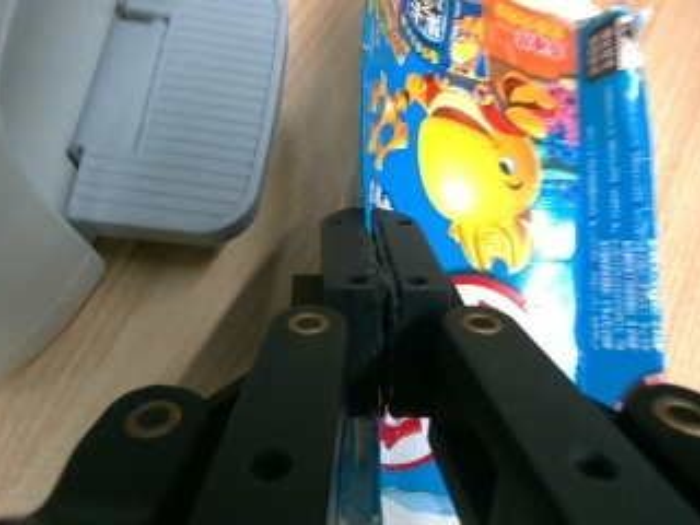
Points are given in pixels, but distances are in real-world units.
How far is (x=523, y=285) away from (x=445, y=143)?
1.88 inches

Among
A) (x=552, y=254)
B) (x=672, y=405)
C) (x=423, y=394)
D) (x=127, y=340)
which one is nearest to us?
(x=672, y=405)

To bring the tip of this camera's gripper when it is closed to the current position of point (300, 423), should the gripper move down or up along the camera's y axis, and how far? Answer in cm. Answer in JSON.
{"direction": "down", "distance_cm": 1.7}

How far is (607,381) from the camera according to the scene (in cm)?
12.7

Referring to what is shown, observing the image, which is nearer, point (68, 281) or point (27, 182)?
point (27, 182)

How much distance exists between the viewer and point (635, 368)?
4.89 inches

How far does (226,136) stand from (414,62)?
0.236ft

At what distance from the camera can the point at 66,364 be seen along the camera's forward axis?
11.5 centimetres

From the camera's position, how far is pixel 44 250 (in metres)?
0.087

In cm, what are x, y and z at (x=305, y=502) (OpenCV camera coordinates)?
(-0.4, 2.4, 4.6)

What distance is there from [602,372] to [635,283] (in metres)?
0.026

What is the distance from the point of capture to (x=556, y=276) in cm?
13.8

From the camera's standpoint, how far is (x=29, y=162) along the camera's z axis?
77 mm

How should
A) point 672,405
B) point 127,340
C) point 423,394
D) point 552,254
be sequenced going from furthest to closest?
point 552,254, point 127,340, point 423,394, point 672,405

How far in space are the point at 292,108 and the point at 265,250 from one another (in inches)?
1.82

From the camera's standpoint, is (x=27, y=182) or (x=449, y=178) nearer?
(x=27, y=182)

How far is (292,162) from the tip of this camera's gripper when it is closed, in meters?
0.048

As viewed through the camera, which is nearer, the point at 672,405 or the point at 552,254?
the point at 672,405

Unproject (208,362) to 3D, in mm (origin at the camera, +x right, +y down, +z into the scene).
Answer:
(-37, 26, 122)

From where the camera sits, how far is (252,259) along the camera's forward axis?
0.429ft

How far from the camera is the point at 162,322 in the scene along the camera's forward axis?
122mm

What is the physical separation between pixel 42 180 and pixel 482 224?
10.9 centimetres

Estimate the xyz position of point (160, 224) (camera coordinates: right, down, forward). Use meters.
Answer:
(-0.040, -0.008, 0.099)

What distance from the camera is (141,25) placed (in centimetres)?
11.0

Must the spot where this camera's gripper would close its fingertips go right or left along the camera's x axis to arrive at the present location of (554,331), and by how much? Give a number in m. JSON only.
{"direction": "right", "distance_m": 0.050}

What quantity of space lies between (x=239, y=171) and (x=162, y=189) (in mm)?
17

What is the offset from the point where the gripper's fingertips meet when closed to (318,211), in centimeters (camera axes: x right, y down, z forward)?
(-1.5, -1.7, 2.6)
